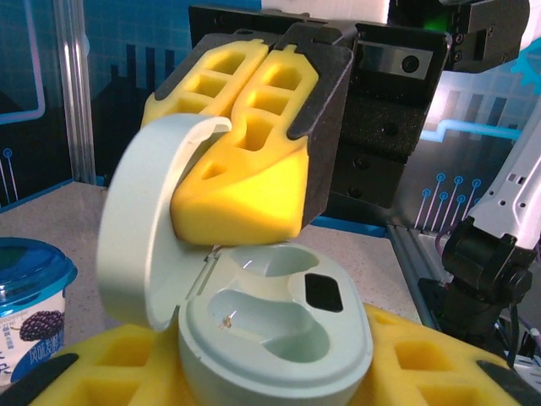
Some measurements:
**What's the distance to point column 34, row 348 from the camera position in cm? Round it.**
The image puts point column 34, row 348 at a depth of 30 centimetres.

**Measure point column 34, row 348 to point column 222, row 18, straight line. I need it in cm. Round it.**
As the crow flies, point column 34, row 348 to point column 222, row 18 is 33 centimetres.

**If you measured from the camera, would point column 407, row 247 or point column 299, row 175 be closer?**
Weighing point column 407, row 247 against point column 299, row 175 for camera distance, the nearer is point column 299, row 175.

